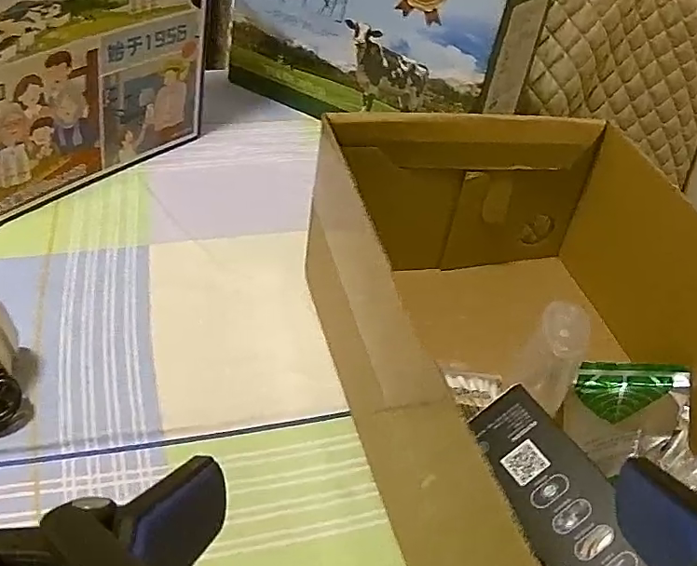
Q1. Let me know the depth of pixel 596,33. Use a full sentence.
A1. The estimated depth of pixel 596,33 from the camera is 757 mm.

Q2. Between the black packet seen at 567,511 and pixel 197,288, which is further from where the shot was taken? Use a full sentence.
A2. Of pixel 197,288 and the black packet seen at 567,511, the one farther from the camera is pixel 197,288.

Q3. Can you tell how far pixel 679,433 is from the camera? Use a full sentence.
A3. In camera coordinates, pixel 679,433 has a depth of 385 mm.

